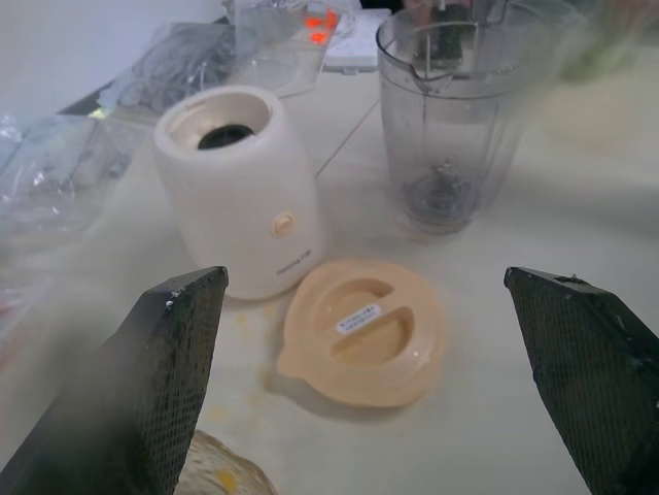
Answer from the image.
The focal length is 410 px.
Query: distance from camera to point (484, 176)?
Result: 13.3 inches
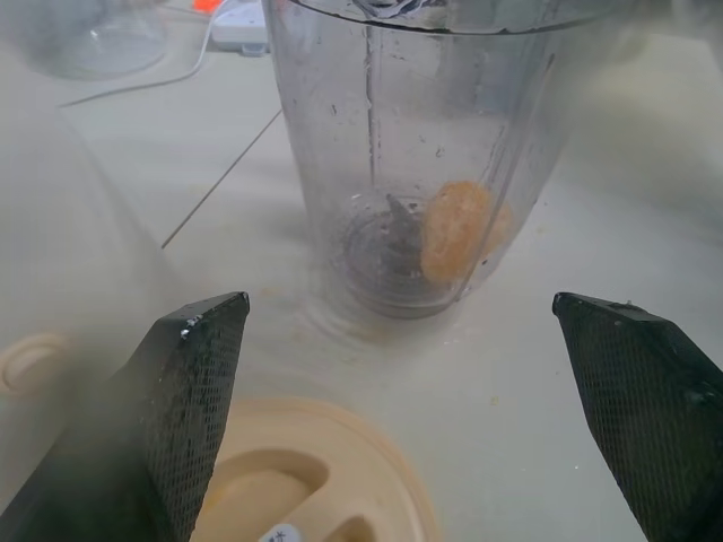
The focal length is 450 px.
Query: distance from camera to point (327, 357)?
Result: 9.0 inches
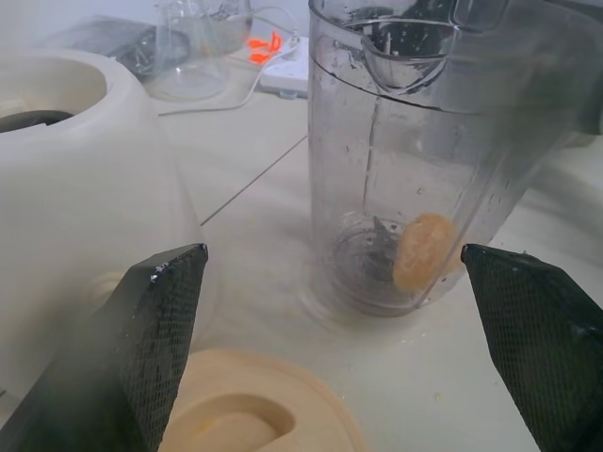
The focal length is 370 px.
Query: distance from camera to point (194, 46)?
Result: 20.1 inches
